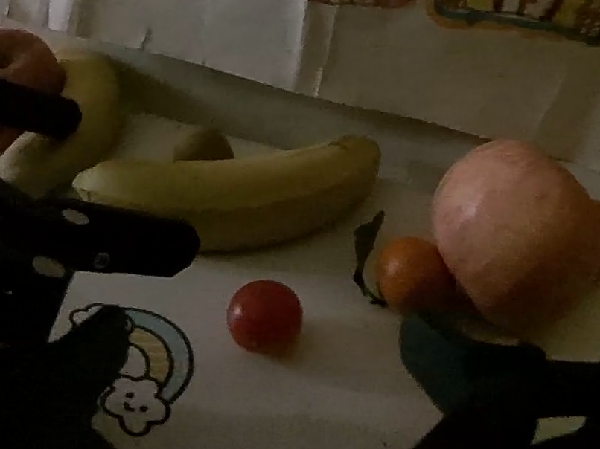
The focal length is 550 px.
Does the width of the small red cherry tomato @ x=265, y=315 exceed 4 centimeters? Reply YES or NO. NO
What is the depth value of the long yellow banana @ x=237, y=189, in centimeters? 21.1 centimeters
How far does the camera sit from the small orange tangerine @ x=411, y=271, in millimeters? 181 millimeters
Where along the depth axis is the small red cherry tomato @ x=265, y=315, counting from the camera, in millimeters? 172 millimeters
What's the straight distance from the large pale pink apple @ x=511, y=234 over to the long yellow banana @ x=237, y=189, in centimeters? 10.3 centimeters
